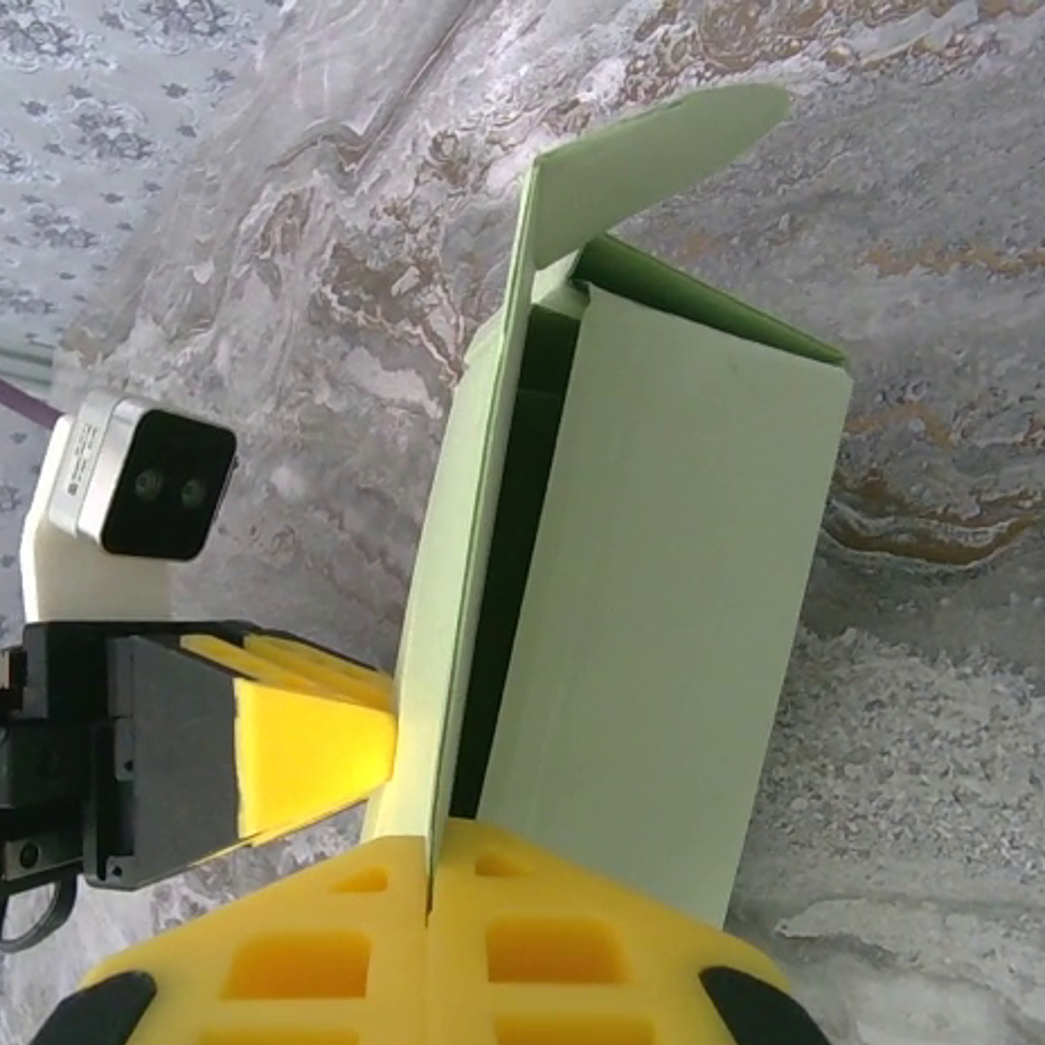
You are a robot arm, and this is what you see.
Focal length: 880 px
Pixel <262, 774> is 7.0 centimeters above the work surface.
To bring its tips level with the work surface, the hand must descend 10.1 centimeters.
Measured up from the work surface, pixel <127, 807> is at 8.4 centimeters.
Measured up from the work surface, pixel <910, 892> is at 0.0 centimeters.
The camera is 16.0 centimeters above the work surface.
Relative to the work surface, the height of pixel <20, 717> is 10.9 centimeters.
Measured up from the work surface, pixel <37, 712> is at 10.6 centimeters.
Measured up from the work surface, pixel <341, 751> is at 5.4 centimeters.
